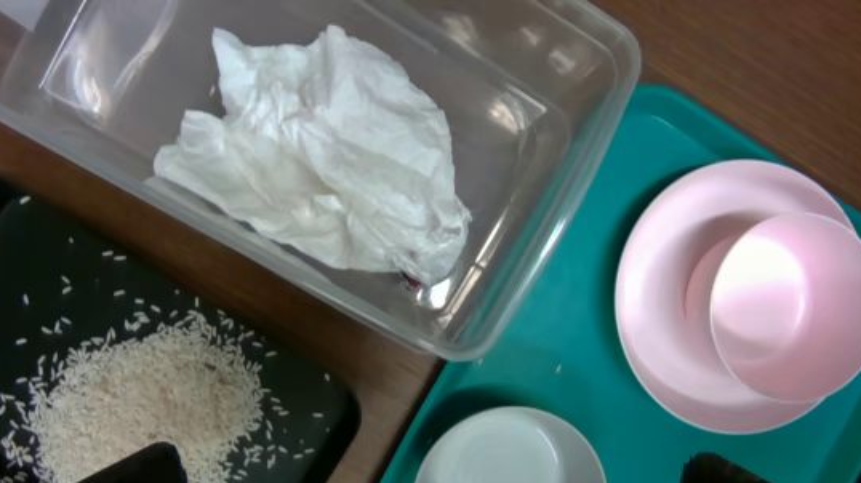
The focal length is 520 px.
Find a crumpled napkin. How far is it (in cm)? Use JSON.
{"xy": [320, 152], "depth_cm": 28.6}
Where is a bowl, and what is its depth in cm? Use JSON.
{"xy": [506, 480], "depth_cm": 35.6}
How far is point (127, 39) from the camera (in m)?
0.322
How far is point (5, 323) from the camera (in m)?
0.321
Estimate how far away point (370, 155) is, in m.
0.289
